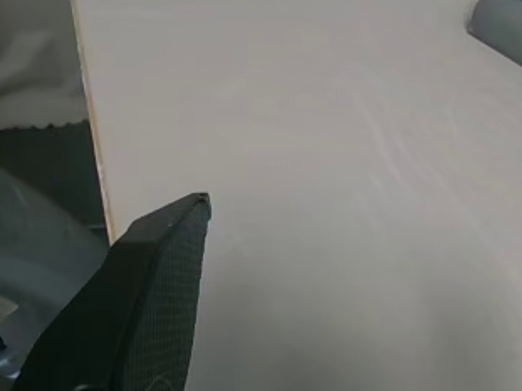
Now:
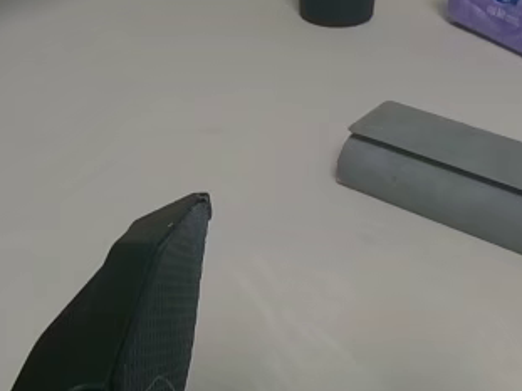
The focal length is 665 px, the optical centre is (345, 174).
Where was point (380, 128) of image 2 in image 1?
out of view
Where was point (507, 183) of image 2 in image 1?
out of view
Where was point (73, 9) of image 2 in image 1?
out of view
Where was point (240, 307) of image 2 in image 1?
[353, 123]
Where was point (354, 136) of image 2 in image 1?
out of view
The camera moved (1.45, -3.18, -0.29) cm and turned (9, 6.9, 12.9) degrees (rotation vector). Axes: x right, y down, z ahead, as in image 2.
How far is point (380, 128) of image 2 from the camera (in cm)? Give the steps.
Match in image 1: out of view, so can't triangulate
Estimated depth ≈ 35.0 cm
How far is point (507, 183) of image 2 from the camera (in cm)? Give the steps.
Match in image 1: out of view, so can't triangulate
Estimated depth ≈ 31.2 cm
